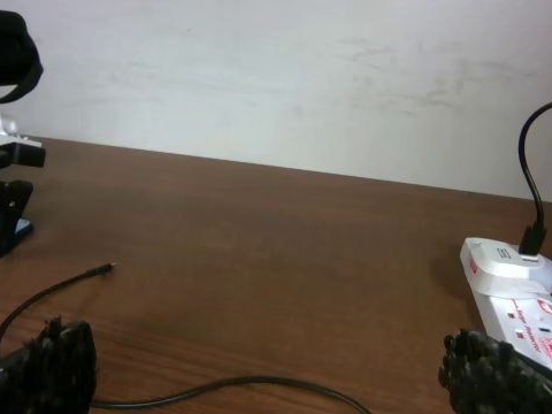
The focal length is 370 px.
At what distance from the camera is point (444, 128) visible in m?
0.552

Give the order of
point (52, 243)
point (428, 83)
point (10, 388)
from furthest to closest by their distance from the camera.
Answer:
point (428, 83)
point (52, 243)
point (10, 388)

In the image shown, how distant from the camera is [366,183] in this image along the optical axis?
59.9cm

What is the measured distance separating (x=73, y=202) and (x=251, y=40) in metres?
0.338

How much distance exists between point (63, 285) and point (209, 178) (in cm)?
27.8

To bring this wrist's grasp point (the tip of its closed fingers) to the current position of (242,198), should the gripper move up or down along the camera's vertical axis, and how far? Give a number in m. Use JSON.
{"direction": "up", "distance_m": 0.047}

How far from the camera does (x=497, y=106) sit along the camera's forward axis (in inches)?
20.62

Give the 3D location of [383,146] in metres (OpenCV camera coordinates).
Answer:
(0.169, -0.095, 0.584)

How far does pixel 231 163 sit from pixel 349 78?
9.26 inches

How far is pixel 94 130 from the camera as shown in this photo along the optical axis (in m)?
0.674

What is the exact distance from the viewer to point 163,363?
0.934ft

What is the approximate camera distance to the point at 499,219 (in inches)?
20.41

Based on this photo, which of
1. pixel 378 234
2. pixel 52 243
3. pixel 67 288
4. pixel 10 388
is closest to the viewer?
pixel 10 388

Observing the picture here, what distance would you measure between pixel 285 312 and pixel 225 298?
2.28 inches

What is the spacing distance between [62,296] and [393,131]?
0.483m

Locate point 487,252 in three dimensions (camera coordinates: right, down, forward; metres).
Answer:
(0.191, 0.041, 0.336)

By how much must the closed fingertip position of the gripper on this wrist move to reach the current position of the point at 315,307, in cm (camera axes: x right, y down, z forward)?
(3.7, 5.9, 25.3)

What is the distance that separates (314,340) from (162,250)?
0.197 m

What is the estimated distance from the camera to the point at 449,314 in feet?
1.143

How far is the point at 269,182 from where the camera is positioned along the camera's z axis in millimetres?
583

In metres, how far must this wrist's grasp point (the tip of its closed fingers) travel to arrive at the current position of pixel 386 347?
0.250

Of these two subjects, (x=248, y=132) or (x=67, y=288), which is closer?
(x=67, y=288)

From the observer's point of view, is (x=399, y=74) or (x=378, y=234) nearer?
(x=378, y=234)

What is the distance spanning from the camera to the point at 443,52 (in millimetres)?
505

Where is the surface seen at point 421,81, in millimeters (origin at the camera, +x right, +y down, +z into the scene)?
(207, -179, 528)

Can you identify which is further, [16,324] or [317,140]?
[317,140]

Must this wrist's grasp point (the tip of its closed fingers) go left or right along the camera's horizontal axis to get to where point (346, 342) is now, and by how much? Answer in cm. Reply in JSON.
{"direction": "right", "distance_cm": 6.0}
